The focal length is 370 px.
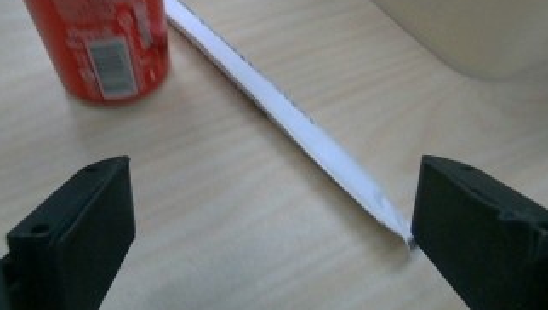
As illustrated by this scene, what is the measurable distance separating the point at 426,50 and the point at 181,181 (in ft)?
0.566

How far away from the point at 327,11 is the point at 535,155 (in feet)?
0.478

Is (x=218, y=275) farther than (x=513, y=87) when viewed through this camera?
No

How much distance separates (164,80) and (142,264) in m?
0.098

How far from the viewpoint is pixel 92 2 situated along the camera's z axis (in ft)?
0.425

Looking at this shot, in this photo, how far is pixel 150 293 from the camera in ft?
0.438

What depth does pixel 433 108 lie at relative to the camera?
208 mm

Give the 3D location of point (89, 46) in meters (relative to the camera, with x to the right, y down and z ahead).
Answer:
(-0.075, -0.044, 0.144)

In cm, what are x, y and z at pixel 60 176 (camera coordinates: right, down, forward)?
(-9.3, 0.9, 15.4)

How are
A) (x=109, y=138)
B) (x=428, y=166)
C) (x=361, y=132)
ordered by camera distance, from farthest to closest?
(x=361, y=132)
(x=109, y=138)
(x=428, y=166)

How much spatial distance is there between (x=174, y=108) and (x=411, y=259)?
0.128m

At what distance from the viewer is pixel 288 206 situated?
0.161 metres

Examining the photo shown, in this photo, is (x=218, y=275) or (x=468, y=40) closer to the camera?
(x=218, y=275)

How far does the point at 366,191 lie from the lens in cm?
16.1

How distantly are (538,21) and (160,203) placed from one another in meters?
0.203

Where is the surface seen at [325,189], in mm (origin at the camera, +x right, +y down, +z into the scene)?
(23, 16, 169)

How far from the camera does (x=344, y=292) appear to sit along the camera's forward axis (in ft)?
0.474

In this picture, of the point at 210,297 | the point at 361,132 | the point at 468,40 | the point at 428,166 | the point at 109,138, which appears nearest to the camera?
the point at 428,166

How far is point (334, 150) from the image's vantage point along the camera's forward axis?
6.76 inches

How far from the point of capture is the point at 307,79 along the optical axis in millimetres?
208

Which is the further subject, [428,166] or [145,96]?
[145,96]

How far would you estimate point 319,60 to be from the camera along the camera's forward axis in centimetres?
21.8

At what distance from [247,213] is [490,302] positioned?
0.322 ft
